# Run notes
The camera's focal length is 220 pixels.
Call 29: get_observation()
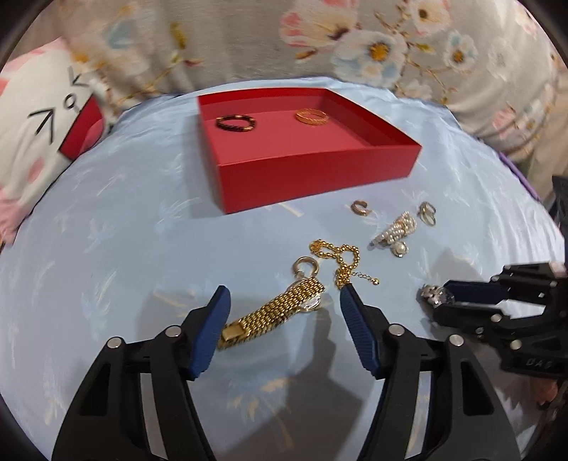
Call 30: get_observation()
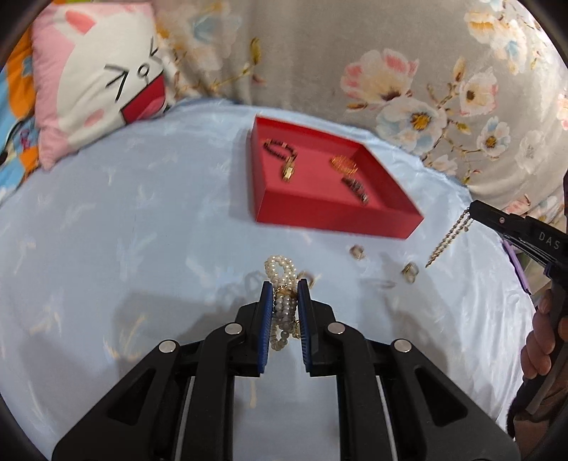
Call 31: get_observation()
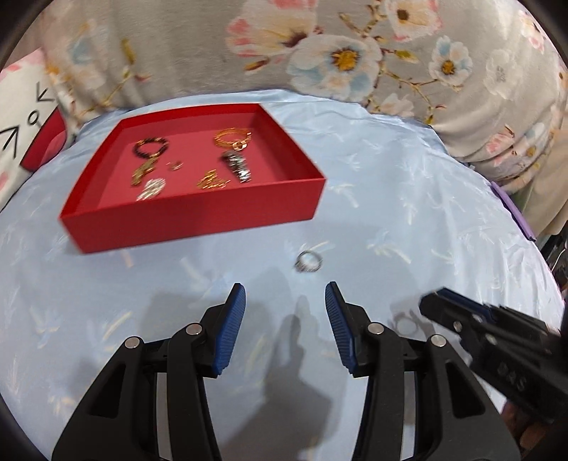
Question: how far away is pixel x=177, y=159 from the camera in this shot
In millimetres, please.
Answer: 262 millimetres

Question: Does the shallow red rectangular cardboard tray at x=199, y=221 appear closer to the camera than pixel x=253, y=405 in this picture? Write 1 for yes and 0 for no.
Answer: 0

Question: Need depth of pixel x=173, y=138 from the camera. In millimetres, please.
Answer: 299 millimetres

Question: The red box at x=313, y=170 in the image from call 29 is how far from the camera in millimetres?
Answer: 182 millimetres

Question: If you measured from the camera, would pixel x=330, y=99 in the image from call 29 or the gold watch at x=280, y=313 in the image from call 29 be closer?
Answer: The gold watch at x=280, y=313 in the image from call 29

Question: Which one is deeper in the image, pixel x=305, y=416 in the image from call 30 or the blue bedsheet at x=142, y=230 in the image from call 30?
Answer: The blue bedsheet at x=142, y=230 in the image from call 30

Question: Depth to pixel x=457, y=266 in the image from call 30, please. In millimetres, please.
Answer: 309 millimetres

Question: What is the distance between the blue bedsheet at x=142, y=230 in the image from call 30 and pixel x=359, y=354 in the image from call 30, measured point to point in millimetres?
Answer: 206 millimetres

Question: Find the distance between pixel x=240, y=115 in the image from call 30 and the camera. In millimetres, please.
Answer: 413 millimetres

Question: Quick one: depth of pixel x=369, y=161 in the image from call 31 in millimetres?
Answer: 327 millimetres

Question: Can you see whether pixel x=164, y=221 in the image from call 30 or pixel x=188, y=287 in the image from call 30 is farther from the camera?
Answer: Pixel x=164, y=221 in the image from call 30

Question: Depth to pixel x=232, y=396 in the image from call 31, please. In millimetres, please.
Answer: 100 millimetres

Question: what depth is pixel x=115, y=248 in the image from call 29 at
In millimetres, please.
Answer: 145 millimetres

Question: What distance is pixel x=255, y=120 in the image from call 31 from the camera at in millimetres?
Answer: 340 millimetres

